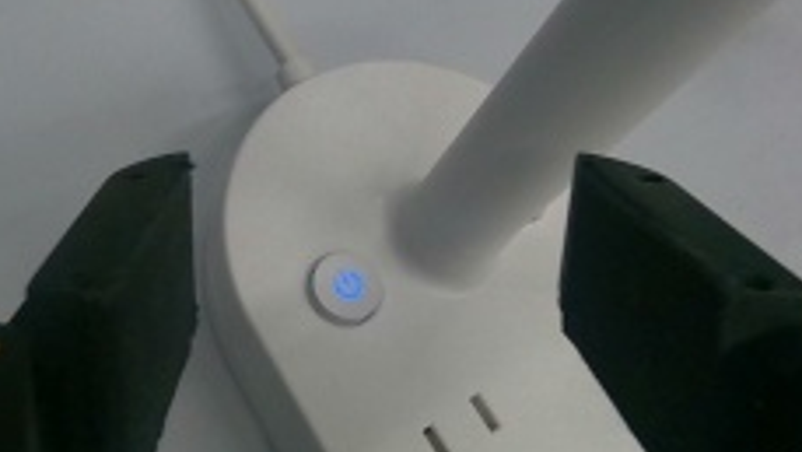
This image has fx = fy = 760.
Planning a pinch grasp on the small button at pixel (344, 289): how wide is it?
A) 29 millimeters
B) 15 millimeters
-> B
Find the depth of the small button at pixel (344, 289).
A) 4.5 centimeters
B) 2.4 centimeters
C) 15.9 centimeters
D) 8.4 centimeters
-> C
